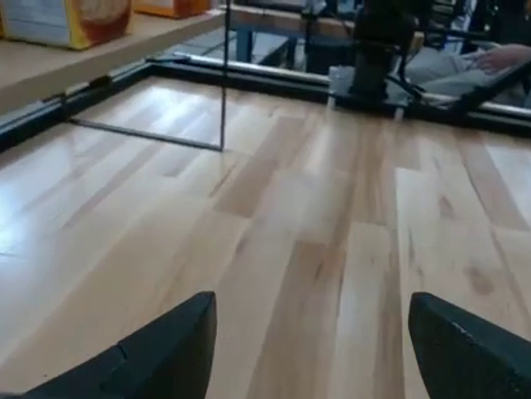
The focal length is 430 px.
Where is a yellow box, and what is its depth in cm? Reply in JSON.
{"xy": [69, 24], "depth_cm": 21.8}
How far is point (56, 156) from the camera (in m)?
0.444
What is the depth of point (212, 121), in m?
0.575
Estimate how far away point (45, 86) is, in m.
0.196
